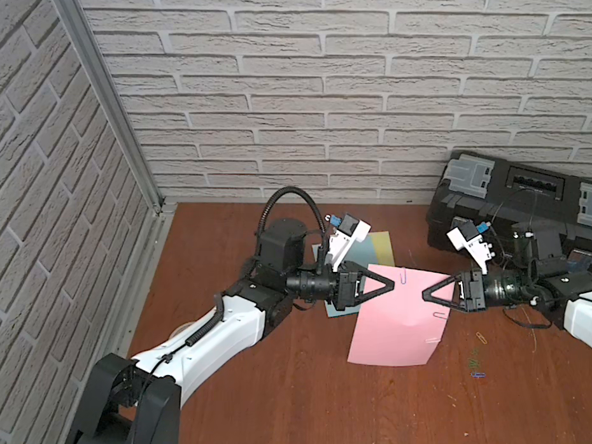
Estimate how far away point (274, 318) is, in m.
0.643
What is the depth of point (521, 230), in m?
0.690
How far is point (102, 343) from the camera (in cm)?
102.1
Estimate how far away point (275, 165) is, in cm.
117.7
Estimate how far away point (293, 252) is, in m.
0.671
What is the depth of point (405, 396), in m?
0.897
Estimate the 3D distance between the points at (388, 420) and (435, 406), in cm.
9.6
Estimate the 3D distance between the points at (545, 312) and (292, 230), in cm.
37.3
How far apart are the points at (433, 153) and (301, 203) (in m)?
0.564
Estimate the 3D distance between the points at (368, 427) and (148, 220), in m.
0.809
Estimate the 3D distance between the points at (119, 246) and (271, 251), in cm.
63.1
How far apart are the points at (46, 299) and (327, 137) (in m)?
0.674
